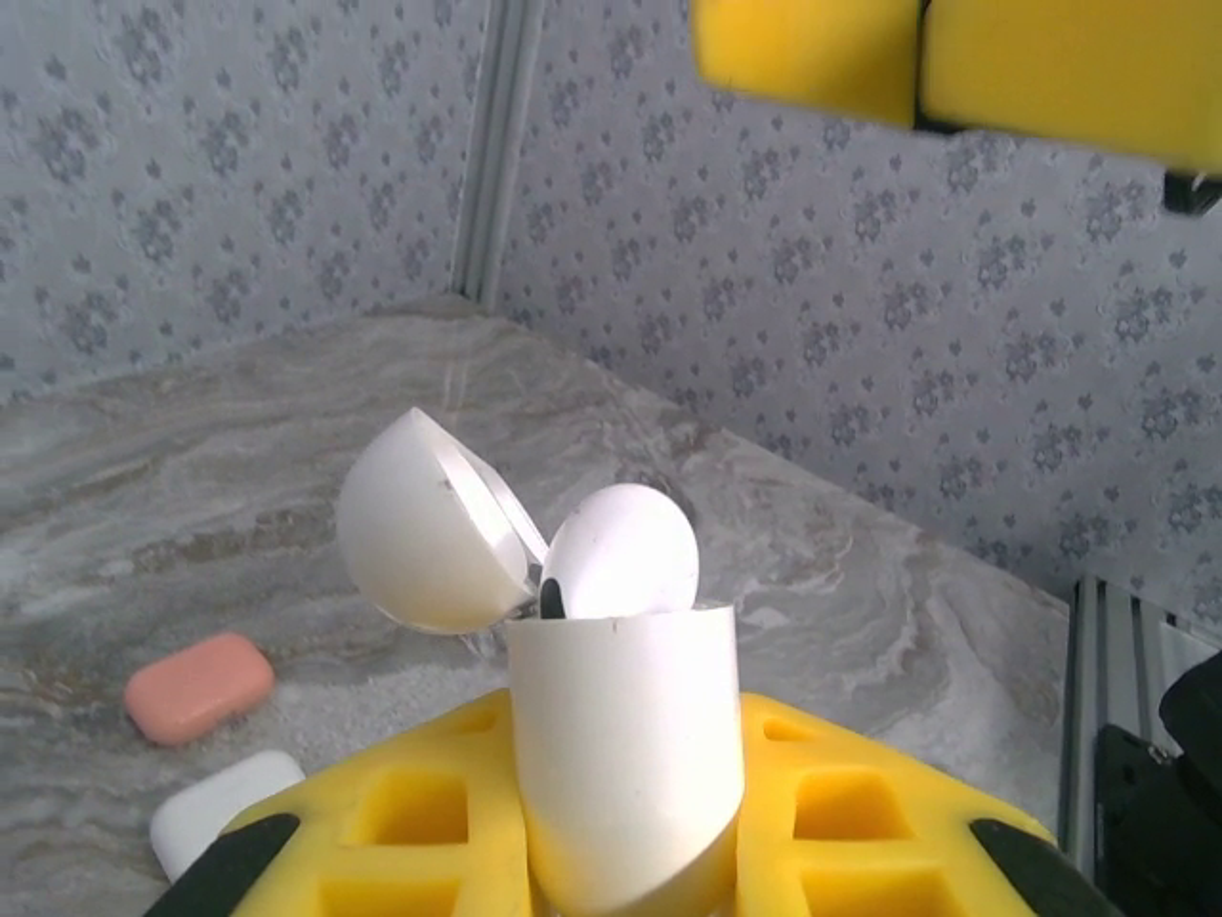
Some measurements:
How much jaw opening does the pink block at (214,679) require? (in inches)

1.6 inches

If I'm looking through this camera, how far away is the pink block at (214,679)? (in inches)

14.0 inches

